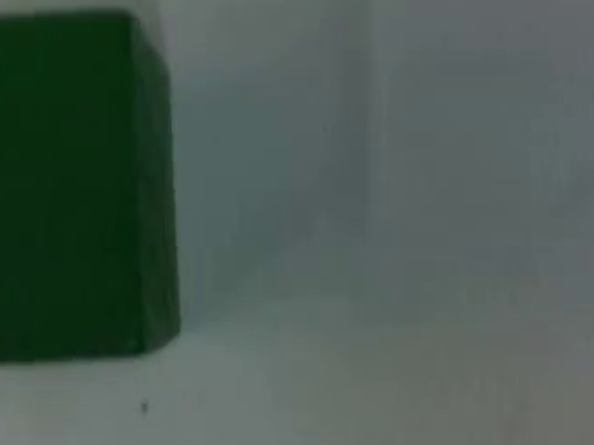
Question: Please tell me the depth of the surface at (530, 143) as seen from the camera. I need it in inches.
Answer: 8.3 inches

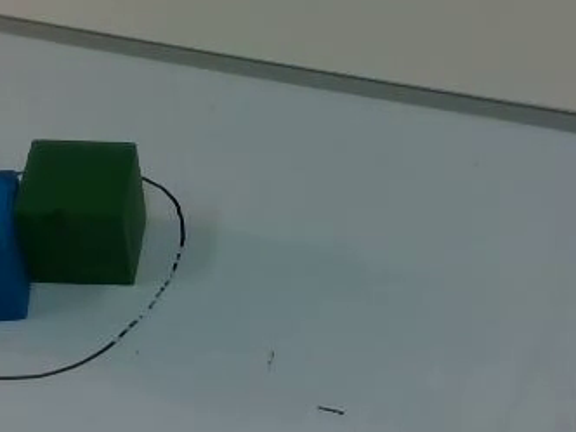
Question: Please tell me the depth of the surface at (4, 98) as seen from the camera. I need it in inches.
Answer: 23.7 inches

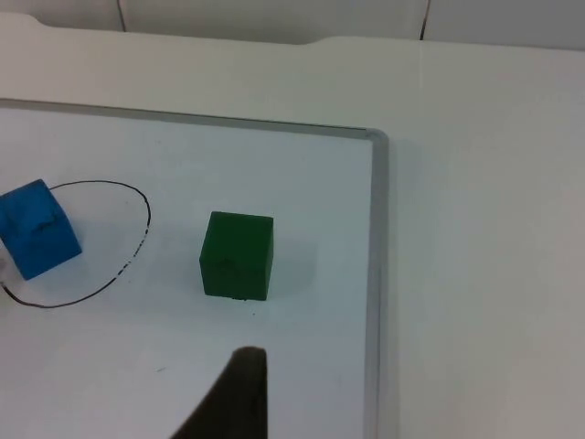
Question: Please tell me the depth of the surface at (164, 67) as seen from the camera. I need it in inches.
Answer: 26.2 inches

